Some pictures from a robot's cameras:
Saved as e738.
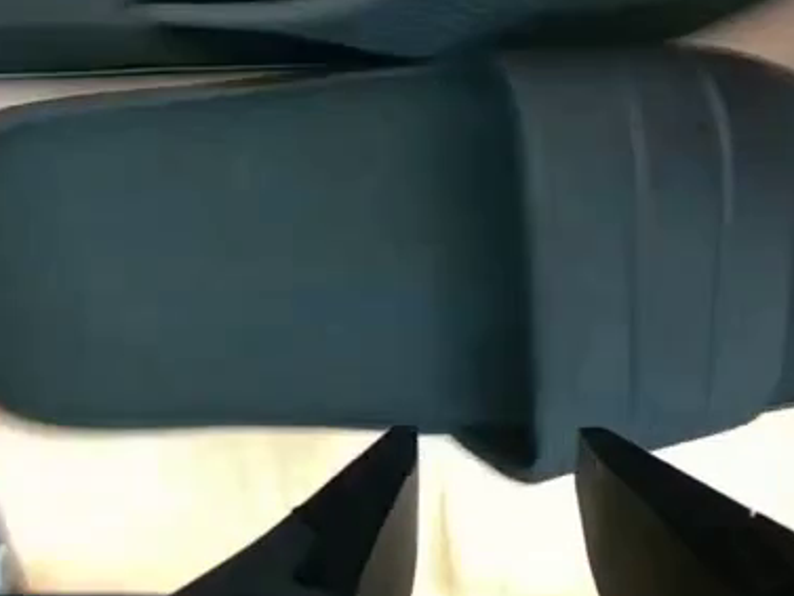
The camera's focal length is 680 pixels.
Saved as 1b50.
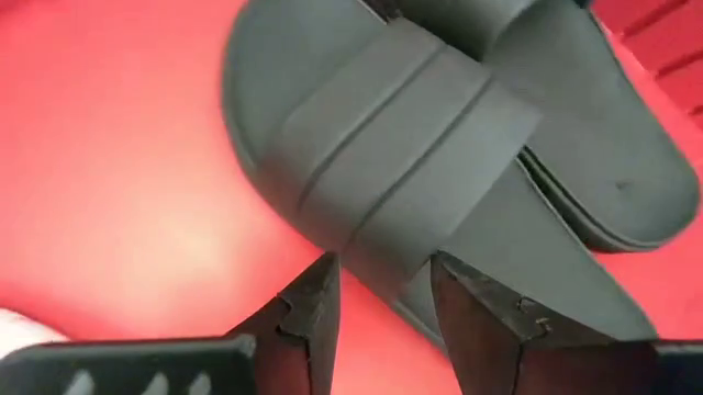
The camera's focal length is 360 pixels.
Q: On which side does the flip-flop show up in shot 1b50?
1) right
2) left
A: 1)
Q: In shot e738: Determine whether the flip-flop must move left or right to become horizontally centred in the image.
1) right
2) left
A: 2)
